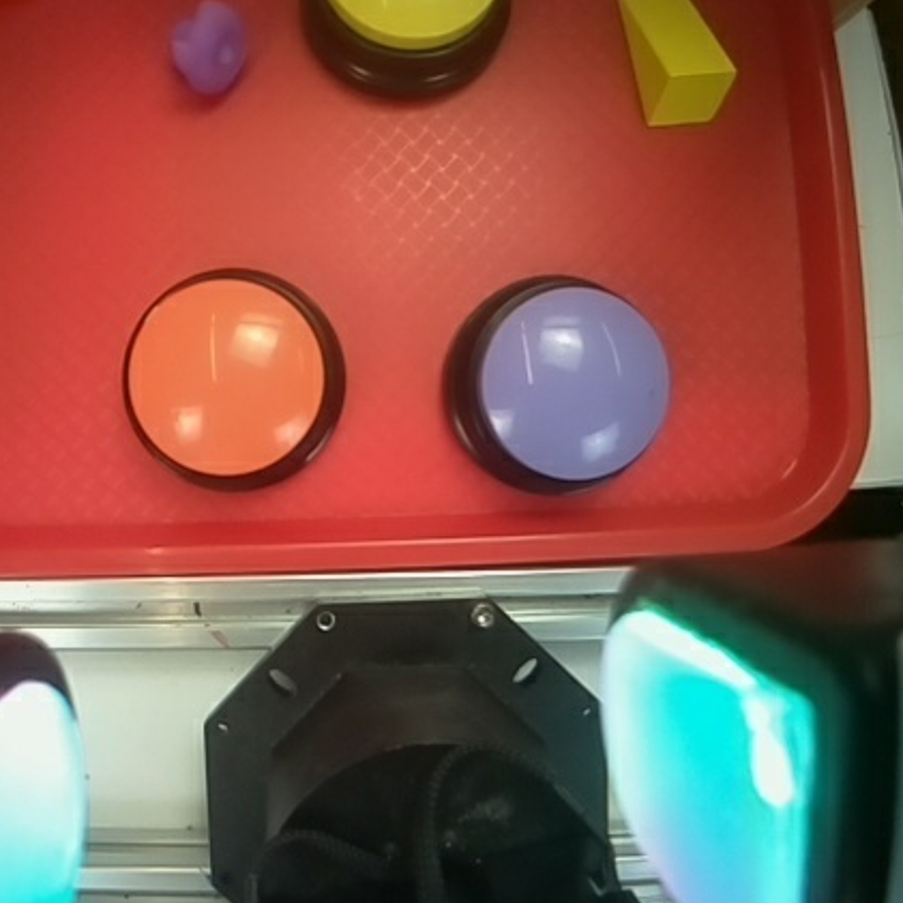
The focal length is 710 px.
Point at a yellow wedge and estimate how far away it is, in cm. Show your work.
Location: (678, 52)
Edge pixels: (630, 61), (716, 42)
Apparent span = sqrt((716 - 630)^2 + (61 - 42)^2) = 88 px
Actual span: about 3.4 cm
Distance = focal length * actual span / apparent span = 710 * 3.4 / 88 = 27.4 cm
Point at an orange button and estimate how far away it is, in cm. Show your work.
Location: (230, 374)
Edge pixels: (144, 314), (321, 442)
Apparent span = sqrt((321 - 144)^2 + (442 - 314)^2) = 218 px
Actual span: about 7.8 cm
Distance = focal length * actual span / apparent span = 710 * 7.8 / 218 = 25.4 cm
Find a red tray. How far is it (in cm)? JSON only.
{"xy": [37, 322], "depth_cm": 28.1}
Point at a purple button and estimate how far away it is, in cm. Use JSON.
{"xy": [563, 382], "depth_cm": 25.2}
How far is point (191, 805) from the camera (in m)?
0.274
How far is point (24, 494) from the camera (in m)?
0.278
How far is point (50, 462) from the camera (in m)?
0.278
